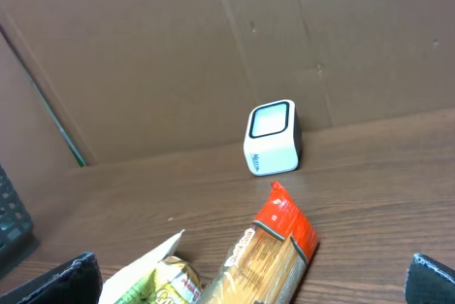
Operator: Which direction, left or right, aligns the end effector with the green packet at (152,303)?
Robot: left
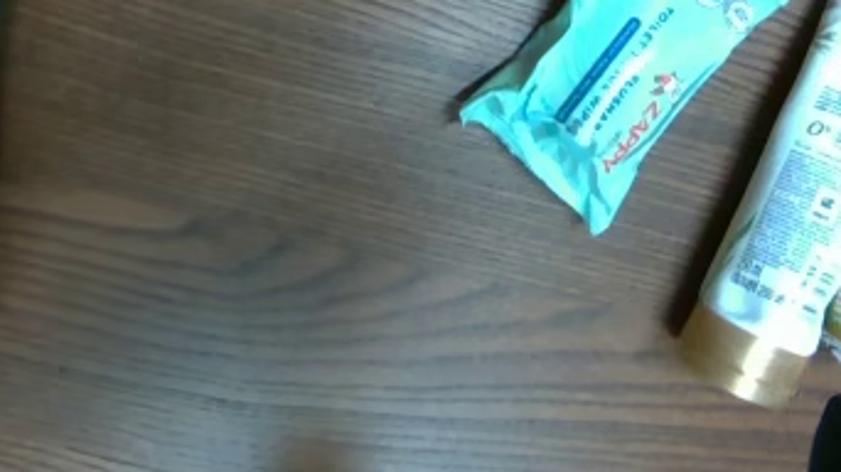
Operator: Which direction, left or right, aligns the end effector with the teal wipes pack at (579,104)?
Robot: right
